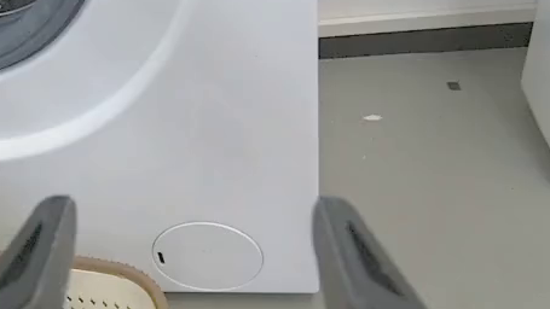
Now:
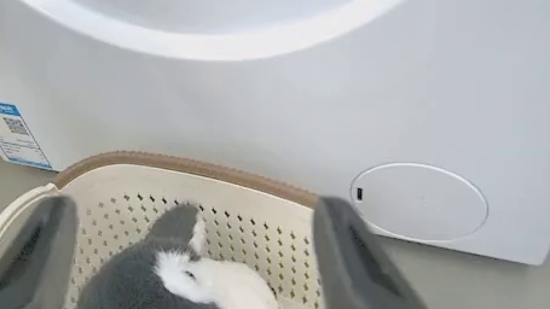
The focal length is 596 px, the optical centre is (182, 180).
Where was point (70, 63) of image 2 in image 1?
out of view
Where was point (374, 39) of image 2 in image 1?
[132, 124]
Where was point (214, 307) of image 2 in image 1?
out of view
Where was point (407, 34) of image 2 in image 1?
[156, 117]
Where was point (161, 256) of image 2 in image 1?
out of view
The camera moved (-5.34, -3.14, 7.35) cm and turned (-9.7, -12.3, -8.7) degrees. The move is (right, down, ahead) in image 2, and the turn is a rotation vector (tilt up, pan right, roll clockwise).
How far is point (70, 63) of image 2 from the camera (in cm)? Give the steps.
In image 1: out of view, so can't triangulate
Estimated depth ≈ 55.7 cm
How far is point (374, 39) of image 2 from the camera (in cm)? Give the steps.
In image 1: (132, 124)
Lens distortion: small
With the camera's turn undone = (132, 124) rotated by (9.7, 12.3, 8.7) degrees = (278, 21)
Parallax in x = 278 - 374 = -96 px
Pixels from centre = 278 - 182 = 96 px
Depth = (focal length * move right - pixels from centre * move ahead) / parallax = (596 * (-5.34) - 96 * 7.35) / (-96) = (-3182.64 - 705.6) / (-96) = -3888.24 / (-96) = 40.5 cm
